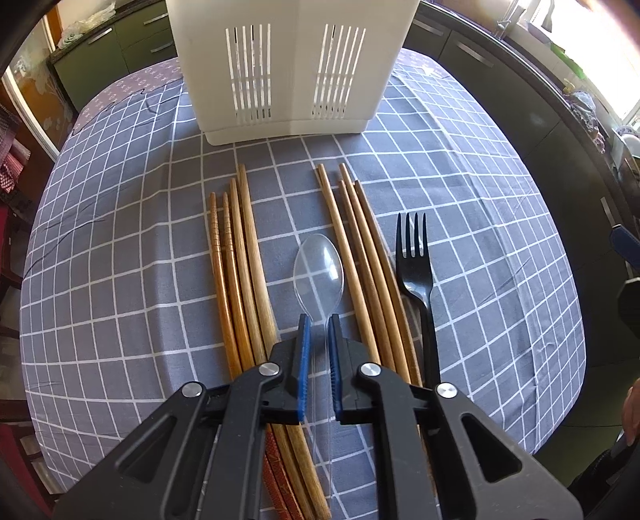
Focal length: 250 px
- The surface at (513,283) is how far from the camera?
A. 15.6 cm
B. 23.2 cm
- A
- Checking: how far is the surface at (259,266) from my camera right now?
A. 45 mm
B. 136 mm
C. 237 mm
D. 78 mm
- B
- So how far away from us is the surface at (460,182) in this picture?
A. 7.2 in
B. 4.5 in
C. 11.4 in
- A
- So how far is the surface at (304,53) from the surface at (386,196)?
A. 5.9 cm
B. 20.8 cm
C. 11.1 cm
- C
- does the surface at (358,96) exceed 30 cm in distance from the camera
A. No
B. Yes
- A
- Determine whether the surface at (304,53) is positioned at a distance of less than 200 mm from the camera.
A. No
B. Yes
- B
